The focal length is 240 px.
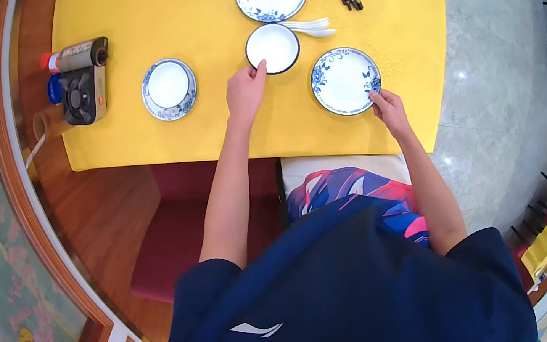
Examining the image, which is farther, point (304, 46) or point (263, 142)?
point (263, 142)

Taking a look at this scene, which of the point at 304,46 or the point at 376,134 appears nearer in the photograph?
the point at 304,46

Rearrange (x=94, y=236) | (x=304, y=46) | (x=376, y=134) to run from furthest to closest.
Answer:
(x=94, y=236) > (x=376, y=134) > (x=304, y=46)

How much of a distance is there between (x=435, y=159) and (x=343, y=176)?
4.324 ft

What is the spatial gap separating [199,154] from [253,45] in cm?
32.9

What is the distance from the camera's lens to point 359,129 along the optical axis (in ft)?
1.919

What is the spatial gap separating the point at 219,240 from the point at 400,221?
31.1cm

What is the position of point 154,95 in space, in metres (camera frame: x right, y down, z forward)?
(-0.299, -0.185, 0.506)

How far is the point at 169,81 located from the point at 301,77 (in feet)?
1.048

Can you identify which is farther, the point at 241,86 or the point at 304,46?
the point at 304,46

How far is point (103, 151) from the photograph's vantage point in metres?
0.620

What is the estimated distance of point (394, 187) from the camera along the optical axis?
0.484 metres

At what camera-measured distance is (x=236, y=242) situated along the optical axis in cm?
37.7

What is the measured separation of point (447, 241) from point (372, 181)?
218mm

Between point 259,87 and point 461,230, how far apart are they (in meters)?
0.473

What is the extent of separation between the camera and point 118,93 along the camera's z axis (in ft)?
1.784

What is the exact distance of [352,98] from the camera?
0.507m

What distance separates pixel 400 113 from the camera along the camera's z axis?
0.452 m

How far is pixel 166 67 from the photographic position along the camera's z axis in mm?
475

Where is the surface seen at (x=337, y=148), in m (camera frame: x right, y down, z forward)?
(0.171, -0.061, 0.608)

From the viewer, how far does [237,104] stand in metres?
0.437

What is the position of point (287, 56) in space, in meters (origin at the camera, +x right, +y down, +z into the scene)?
(0.025, -0.242, 0.451)

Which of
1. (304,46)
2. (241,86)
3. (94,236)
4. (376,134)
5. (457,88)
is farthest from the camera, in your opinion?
(457,88)
